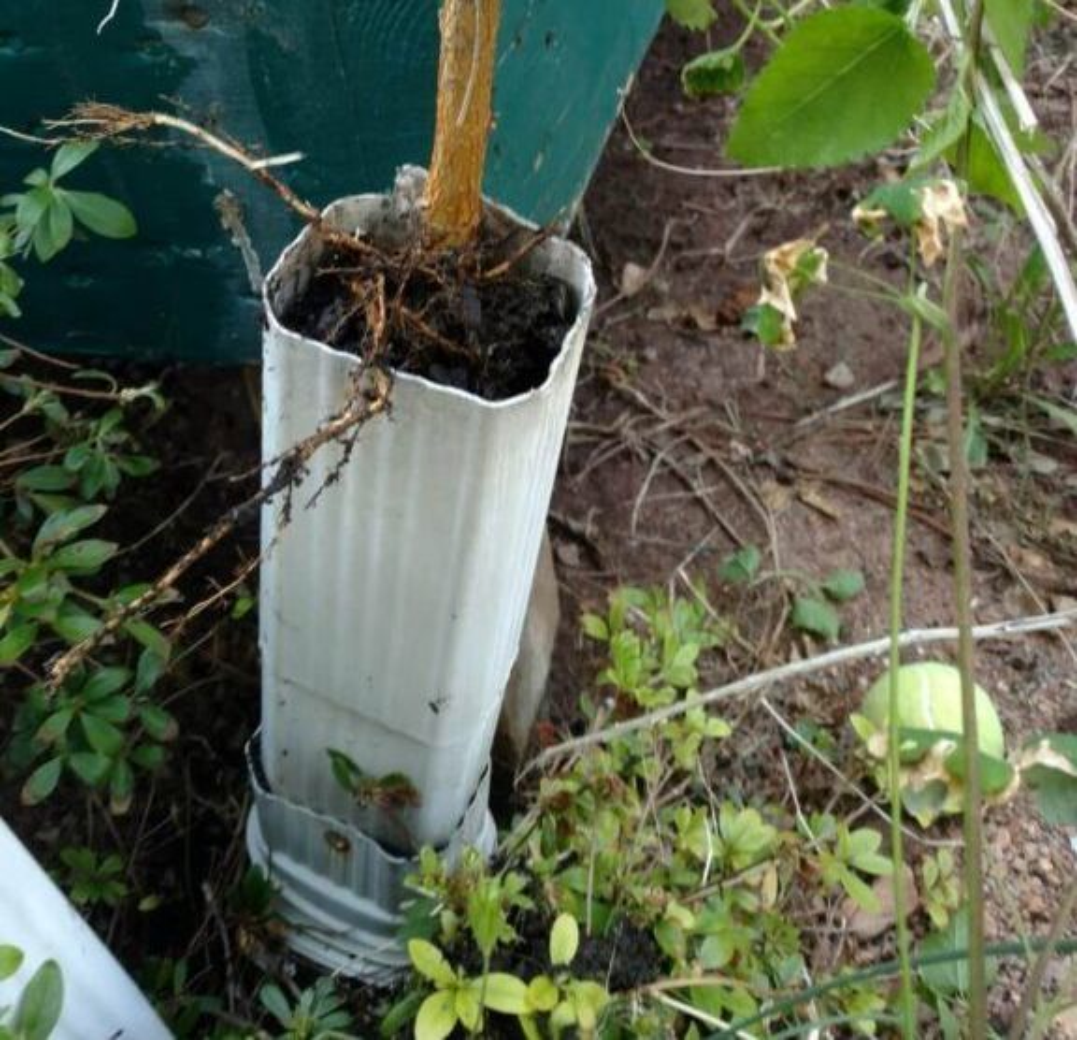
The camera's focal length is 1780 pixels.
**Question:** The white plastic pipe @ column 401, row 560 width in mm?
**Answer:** around 91 millimetres

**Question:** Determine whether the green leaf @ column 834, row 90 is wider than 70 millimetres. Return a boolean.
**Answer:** false

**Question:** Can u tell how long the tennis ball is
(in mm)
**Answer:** around 67 millimetres

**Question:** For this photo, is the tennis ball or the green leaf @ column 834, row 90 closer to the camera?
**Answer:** the green leaf

